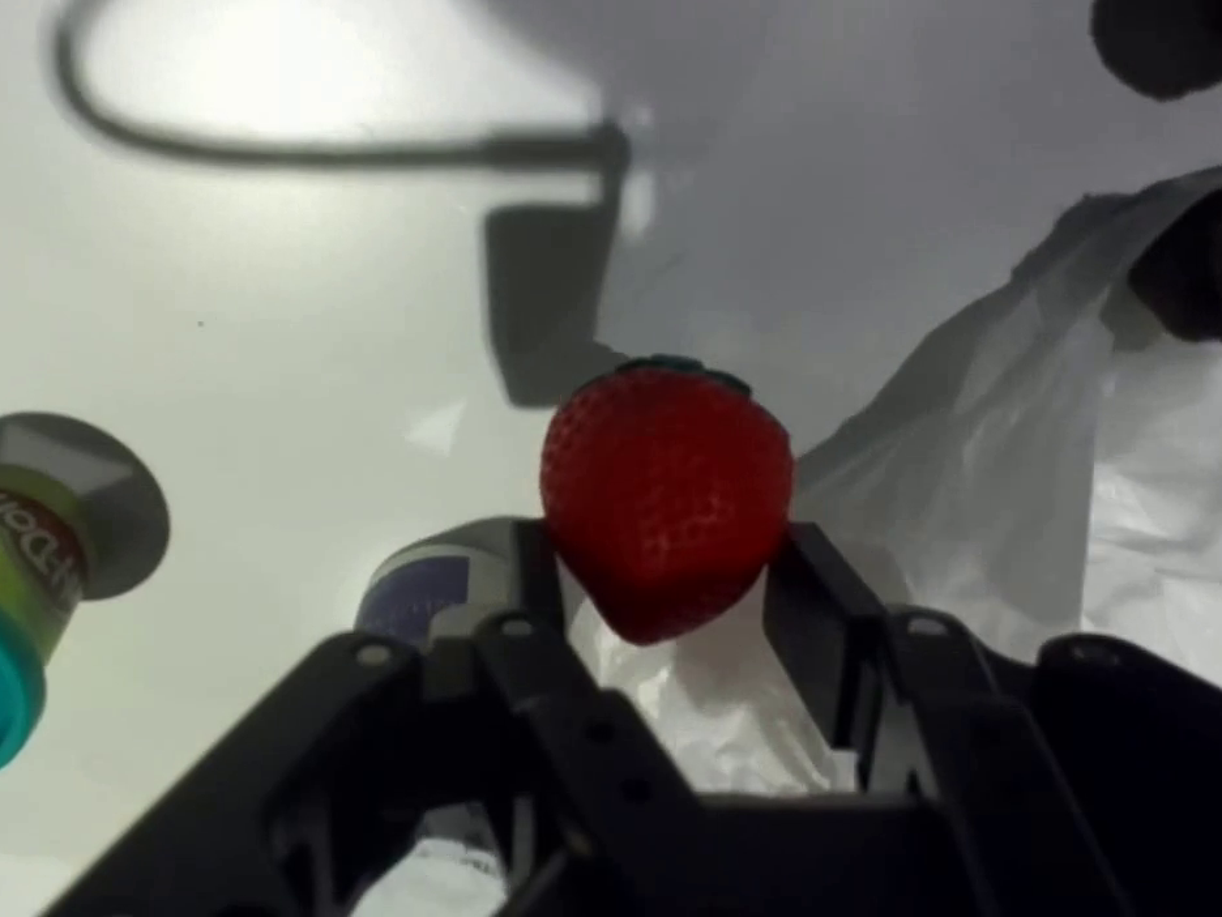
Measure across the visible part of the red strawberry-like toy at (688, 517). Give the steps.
Actual span: about 4.3 cm
Edge pixels: (594, 382), (742, 594)
Apparent span = sqrt((742 - 594)^2 + (594 - 382)^2) = 259 px
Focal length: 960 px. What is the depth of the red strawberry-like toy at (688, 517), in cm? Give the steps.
Depth = focal length * actual span / apparent span = 960 * 4.3 / 259 = 15.9 cm
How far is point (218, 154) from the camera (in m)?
0.187
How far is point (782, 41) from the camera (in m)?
0.175
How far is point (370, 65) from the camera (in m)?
0.178
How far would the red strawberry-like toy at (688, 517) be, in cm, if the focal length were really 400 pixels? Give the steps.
Depth = focal length * actual span / apparent span = 400 * 4.3 / 259 = 6.6 cm
